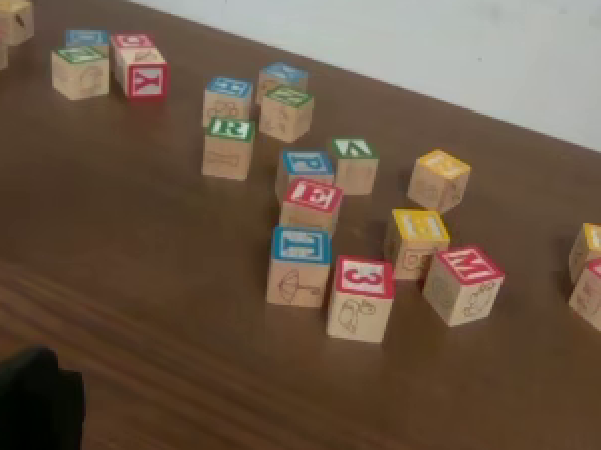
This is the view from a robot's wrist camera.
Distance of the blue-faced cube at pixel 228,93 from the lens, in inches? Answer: 19.1 in
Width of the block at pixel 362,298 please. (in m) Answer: 0.029 m
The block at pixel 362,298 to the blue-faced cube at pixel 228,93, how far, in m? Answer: 0.223 m
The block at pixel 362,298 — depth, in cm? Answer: 32.7 cm
